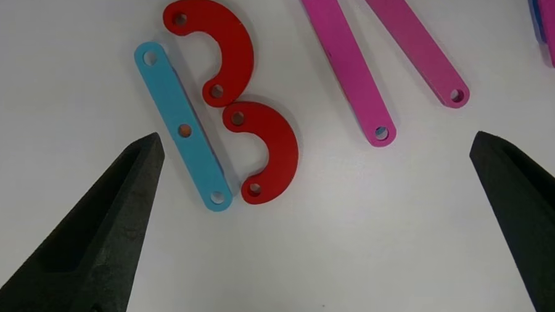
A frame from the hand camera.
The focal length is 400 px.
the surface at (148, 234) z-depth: 29.3 centimeters.
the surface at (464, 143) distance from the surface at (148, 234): 23.5 centimeters.
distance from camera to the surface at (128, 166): 10.4 centimeters.
